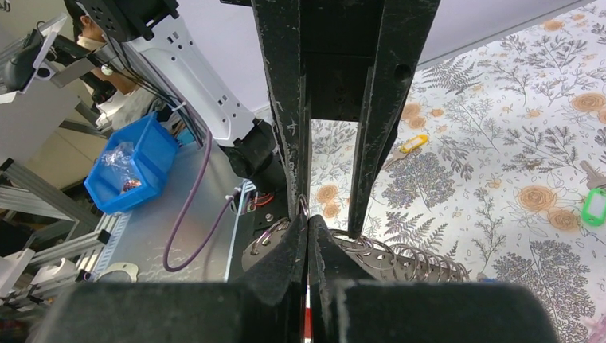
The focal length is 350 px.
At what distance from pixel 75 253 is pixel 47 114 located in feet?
5.931

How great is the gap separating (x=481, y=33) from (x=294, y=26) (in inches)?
30.63

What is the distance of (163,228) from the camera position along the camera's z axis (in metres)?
0.745

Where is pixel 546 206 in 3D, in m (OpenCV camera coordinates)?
(0.295, 0.042, 0.406)

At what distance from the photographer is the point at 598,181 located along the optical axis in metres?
0.396

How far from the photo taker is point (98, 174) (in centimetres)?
86.0

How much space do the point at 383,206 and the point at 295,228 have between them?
41.9 cm

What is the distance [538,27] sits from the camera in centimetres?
63.0

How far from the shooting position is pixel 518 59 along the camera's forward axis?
597 millimetres

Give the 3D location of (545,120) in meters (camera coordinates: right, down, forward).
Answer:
(0.351, -0.074, 0.488)

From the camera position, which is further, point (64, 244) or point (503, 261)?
point (64, 244)

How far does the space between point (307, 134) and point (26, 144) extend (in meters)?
2.497

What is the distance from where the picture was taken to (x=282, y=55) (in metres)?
0.148

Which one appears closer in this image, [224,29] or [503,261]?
[503,261]

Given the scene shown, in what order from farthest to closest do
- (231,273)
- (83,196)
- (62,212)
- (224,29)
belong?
(83,196) → (62,212) → (224,29) → (231,273)

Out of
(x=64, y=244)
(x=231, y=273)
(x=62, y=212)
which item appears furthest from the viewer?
(x=62, y=212)

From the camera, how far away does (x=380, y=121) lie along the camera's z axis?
0.154 m

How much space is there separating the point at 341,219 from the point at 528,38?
1.590 feet

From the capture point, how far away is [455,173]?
500 mm

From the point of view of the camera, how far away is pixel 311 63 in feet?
0.566

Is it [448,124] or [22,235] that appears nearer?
[448,124]

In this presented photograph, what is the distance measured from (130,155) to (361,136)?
770mm

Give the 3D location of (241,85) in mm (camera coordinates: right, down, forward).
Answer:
(-154, -217, 875)
